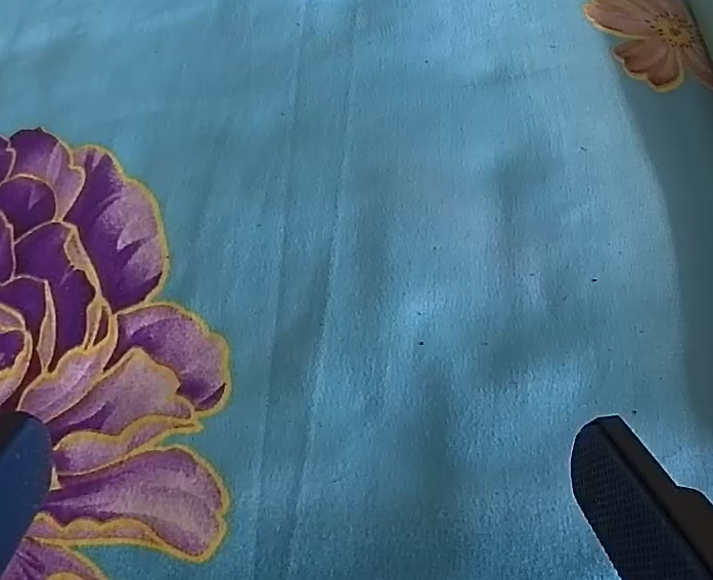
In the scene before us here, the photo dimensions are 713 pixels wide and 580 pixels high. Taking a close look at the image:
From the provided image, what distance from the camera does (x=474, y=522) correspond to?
155 mm

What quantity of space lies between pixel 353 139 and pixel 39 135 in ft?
0.38

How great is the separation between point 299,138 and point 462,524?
130mm

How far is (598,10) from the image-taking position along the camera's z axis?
0.23 m

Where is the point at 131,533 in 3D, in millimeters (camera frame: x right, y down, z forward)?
(-59, 66, 152)

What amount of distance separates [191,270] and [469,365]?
85mm

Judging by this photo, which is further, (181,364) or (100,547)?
(181,364)

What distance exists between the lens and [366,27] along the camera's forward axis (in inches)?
8.92

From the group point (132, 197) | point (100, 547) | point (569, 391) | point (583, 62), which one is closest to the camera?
point (100, 547)

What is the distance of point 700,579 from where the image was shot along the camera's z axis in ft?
0.22

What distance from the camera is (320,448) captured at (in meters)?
0.16

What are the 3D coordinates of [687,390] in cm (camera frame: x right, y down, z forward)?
(10.0, 3.2, 16.9)

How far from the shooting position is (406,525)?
0.509 feet

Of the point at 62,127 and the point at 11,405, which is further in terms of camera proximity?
the point at 62,127

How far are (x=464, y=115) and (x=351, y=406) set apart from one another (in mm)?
107

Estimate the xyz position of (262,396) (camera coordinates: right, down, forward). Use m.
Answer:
(-0.025, 0.029, 0.169)

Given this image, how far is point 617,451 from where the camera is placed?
0.09 meters

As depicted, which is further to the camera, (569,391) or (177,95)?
(177,95)

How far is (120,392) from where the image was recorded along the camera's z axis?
0.17m

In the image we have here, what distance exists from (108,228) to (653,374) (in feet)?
0.57

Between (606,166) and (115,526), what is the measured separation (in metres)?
0.19

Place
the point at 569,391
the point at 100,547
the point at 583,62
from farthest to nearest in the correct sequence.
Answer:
the point at 583,62
the point at 569,391
the point at 100,547

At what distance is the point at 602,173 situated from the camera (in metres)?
0.20
